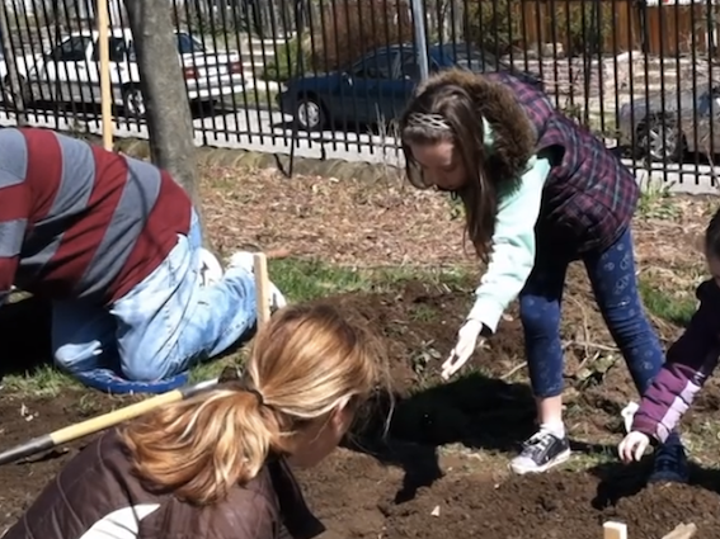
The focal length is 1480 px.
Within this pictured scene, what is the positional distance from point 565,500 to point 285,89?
10.3 meters

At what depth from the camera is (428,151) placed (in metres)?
4.40

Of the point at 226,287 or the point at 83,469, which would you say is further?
the point at 226,287

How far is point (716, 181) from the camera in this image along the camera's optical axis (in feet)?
37.8

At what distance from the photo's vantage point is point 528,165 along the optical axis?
4605 millimetres

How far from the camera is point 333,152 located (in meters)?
13.0

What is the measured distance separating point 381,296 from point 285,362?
13.1 feet

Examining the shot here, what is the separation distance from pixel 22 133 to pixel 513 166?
210 cm

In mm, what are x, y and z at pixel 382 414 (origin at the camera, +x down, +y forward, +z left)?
(548, 5605, -87)

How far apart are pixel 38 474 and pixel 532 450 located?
174cm

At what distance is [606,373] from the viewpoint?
5.88 metres

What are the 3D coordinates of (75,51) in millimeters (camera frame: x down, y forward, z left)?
(-2142, 14657, 2787)

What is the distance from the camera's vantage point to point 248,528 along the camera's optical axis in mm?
2582

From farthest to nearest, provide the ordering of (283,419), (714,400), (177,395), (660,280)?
(660,280) → (714,400) → (177,395) → (283,419)

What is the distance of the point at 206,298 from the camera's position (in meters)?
6.20

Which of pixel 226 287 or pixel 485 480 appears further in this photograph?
pixel 226 287

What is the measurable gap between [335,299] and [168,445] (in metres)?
4.14

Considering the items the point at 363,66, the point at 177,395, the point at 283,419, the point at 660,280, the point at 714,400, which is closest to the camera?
the point at 283,419

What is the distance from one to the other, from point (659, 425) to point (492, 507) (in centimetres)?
67

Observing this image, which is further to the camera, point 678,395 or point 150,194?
point 150,194

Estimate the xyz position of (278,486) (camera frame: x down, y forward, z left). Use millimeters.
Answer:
(408, 2790, 152)

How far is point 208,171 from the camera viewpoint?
13.2m

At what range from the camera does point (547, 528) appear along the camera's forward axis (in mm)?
4527
